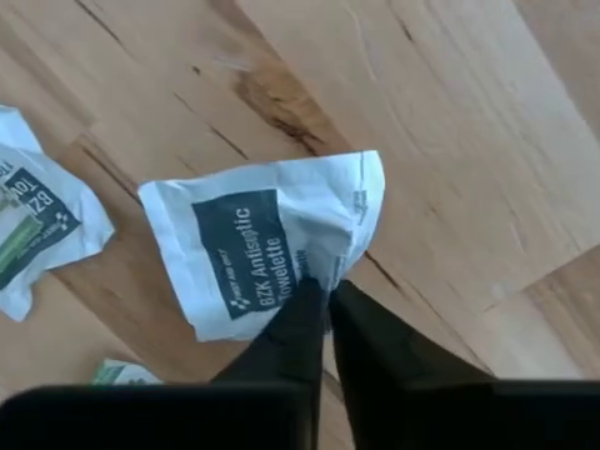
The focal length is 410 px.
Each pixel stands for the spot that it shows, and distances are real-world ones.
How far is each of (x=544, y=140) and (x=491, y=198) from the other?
14mm

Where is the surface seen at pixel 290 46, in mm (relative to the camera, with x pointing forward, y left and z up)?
(71, 2, 31)

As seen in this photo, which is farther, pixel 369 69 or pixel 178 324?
pixel 178 324

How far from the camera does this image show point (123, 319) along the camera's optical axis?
93 mm

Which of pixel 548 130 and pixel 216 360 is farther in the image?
pixel 216 360

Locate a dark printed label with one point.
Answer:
(266, 256)

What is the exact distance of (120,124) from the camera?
7.6 cm

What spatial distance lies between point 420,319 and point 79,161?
0.260 ft

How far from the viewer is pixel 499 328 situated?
3.59 inches

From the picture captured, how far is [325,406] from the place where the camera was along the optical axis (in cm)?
10.2

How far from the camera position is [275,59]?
0.235 feet

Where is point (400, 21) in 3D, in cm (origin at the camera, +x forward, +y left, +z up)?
(6.9, -1.7, 3.5)

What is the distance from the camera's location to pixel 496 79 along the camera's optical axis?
0.237 feet

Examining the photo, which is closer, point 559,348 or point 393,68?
point 393,68

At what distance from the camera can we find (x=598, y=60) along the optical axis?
0.07 metres

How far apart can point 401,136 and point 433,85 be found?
10 millimetres

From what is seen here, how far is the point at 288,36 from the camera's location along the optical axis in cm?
7.0
